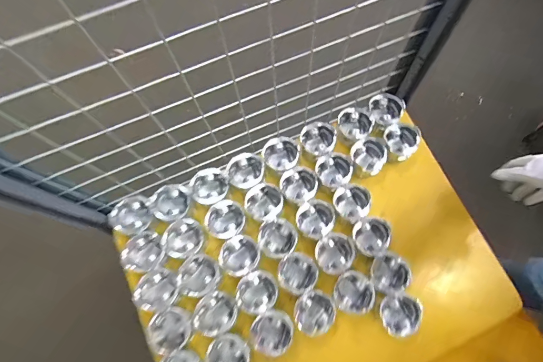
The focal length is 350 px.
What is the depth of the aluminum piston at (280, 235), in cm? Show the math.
Edges: (277, 218), (277, 259)
Actual span ≈ 7.7 cm
Span in the image = 259 - 218 = 41 px
Distance from the camera = focal length * actual span / span in the image = 350 * 7.7 / 41 = 65.7 cm
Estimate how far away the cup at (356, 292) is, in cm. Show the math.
Edges: (354, 270), (354, 313)
Actual span ≈ 7.9 cm
Span in the image = 313 - 270 = 43 px
Distance from the camera = focal length * actual span / span in the image = 350 * 7.9 / 43 = 64.3 cm
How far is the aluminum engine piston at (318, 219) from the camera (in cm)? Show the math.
Edges: (315, 199), (315, 240)
Actual span ≈ 7.9 cm
Span in the image = 240 - 199 = 41 px
Distance from the camera = focal length * actual span / span in the image = 350 * 7.9 / 41 = 67.4 cm
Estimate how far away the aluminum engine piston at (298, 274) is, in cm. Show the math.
Edges: (298, 252), (298, 295)
Actual span ≈ 8.1 cm
Span in the image = 295 - 252 = 43 px
Distance from the camera = focal length * actual span / span in the image = 350 * 8.1 / 43 = 65.9 cm
